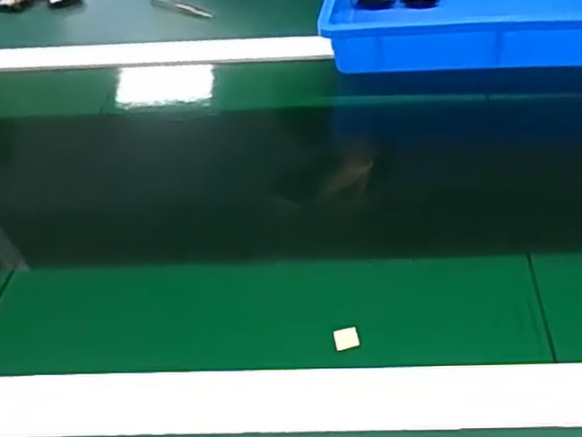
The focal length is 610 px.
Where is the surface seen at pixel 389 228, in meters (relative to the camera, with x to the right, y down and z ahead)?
(0.198, 0.018, 1.188)

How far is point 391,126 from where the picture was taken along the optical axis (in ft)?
3.517

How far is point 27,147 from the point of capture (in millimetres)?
1387

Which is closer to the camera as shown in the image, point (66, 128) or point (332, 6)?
point (332, 6)

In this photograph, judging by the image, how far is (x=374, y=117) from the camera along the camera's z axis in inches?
41.23

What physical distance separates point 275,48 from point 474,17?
12.08 inches

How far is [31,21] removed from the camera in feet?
2.847

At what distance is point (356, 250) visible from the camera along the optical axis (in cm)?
122.2

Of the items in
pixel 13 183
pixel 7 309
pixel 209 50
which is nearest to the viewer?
pixel 7 309

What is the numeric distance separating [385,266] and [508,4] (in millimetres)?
441

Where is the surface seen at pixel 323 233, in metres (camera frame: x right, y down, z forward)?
(0.071, 0.028, 1.235)

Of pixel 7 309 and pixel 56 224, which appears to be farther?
pixel 56 224

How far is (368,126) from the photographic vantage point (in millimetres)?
1055

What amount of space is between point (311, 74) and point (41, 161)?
0.764m

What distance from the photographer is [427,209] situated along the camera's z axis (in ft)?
3.745

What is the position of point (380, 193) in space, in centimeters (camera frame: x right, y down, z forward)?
(17.5, -4.9, 114.7)

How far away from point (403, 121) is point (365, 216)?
218 mm

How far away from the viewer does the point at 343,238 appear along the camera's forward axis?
1219 mm

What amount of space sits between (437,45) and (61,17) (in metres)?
0.540

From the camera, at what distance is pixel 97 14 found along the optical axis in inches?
35.06

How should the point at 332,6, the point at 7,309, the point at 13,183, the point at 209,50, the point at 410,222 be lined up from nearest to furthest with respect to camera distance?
1. the point at 7,309
2. the point at 332,6
3. the point at 209,50
4. the point at 410,222
5. the point at 13,183

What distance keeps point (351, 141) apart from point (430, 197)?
19.4 cm

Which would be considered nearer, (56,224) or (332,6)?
(332,6)
